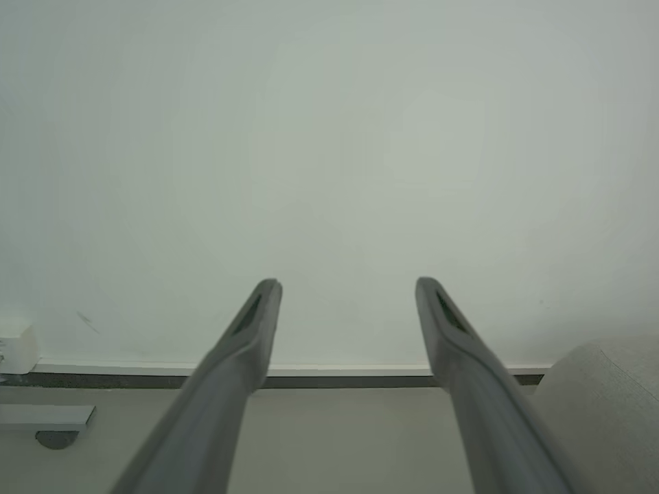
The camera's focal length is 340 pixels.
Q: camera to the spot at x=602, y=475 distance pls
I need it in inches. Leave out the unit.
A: 17.8
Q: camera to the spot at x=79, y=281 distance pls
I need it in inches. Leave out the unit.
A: 24.6
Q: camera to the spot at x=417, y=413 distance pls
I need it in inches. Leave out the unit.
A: 30.1
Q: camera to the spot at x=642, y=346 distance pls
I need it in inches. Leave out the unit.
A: 20.3
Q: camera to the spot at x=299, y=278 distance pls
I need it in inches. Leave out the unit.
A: 26.7
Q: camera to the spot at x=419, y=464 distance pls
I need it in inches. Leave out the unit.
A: 25.5
